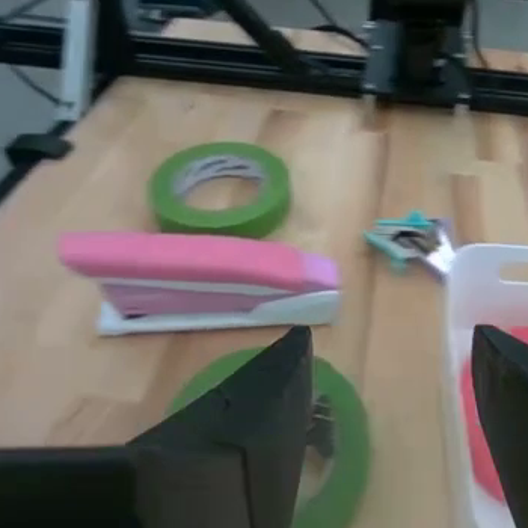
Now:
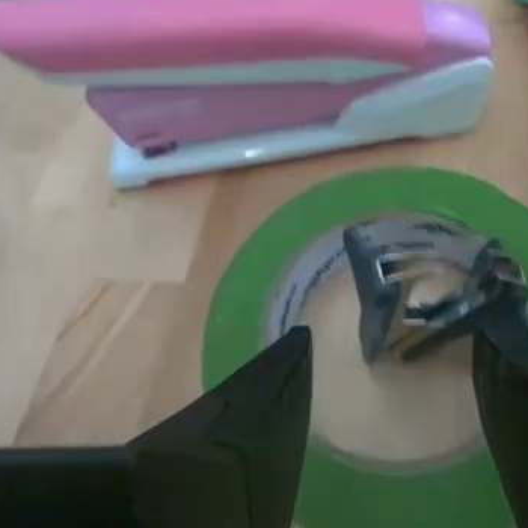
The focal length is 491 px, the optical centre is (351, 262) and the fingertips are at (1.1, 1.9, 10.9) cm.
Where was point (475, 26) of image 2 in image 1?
[333, 272]
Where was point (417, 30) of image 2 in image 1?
[298, 276]
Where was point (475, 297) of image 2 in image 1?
[311, 424]
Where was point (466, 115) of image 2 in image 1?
[324, 316]
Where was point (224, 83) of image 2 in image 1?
[188, 289]
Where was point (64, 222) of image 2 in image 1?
[57, 354]
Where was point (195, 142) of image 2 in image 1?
[160, 314]
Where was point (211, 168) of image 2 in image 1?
[169, 329]
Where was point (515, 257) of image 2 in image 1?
[330, 406]
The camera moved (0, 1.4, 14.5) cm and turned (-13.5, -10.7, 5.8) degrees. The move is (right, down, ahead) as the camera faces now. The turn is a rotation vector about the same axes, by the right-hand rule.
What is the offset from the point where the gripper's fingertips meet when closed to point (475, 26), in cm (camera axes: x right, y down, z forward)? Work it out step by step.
Match in image 1: (333, 272)
Lens distortion: small
Without the rotation = (333, 272) rotated by (13.5, 10.7, -5.8) degrees = (421, 151)
Parallax in y = 151 - 26 = 125 px
Pixels from centre = 151 - 262 = -111 px
Depth = (focal length · move down - pixels from centre · move ahead) / parallax = (491 · 1.4 - (-111) · 14.5) / 125 = (687.4 - (-1609.5)) / 125 = 2296.9 / 125 = 18.4 cm
Right of the camera = (x - centre x) · depth / focal length = (475 - 351) · 18.4 / 491 = 4.6 cm
Down from the camera = (y - centre y) · depth / focal length = (26 - 262) · 18.4 / 491 = -8.8 cm
From the fingertips = (right, down, depth) - fingertips = (4.6, -8.8, 18.4) - (1.1, 1.9, 10.9) = (3.5, -10.7, 7.5) cm
Between the fingers? no
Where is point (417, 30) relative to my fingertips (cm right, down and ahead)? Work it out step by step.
Match in image 1: (298, 276)
Lens distortion: small
Without the rotation = (298, 276) rotated by (13.5, 10.7, -5.8) degrees = (386, 160)
Parallax in y = 160 - 30 = 130 px
Pixels from centre = 160 - 262 = -102 px
Depth = (focal length · move down - pixels from centre · move ahead) / parallax = (491 · 1.4 - (-102) · 14.5) / 130 = (687.4 - (-1479)) / 130 = 2166.4 / 130 = 16.7 cm
Right of the camera = (x - centre x) · depth / focal length = (417 - 351) · 16.7 / 491 = 2.2 cm
Down from the camera = (y - centre y) · depth / focal length = (30 - 262) · 16.7 / 491 = -7.9 cm
From the fingertips = (right, down, depth) - fingertips = (2.2, -7.9, 16.7) - (1.1, 1.9, 10.9) = (1.1, -9.8, 5.8) cm
Between the fingers? no
